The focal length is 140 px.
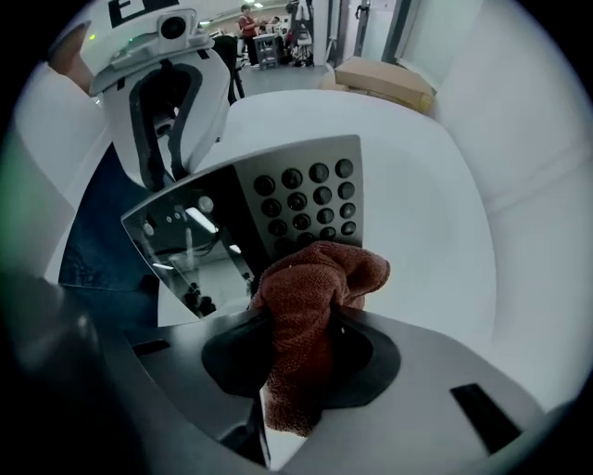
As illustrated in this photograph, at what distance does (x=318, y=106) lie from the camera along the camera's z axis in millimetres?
238

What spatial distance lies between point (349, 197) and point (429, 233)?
179mm

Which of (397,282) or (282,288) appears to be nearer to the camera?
(282,288)

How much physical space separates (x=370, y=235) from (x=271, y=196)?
0.455ft

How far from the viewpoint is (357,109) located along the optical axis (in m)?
0.23

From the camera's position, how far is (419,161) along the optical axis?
19.6 cm

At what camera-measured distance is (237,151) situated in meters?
0.21

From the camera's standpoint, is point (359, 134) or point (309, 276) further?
point (359, 134)

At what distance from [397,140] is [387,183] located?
0.12 meters

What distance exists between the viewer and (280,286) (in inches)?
3.49

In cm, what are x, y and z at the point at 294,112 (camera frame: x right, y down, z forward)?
(-1.4, -24.7, 23.2)

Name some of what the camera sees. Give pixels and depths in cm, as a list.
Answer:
- cloth (320, 274): 9.1 cm
- keypad (306, 199): 7.8 cm

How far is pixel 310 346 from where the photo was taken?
6.5cm

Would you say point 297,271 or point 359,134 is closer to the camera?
point 297,271

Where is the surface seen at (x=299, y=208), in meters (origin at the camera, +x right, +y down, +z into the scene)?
(-0.001, -0.015, 0.079)

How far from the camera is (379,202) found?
176 mm

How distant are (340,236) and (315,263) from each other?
2.5 centimetres

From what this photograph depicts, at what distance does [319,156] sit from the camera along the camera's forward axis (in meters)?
0.07
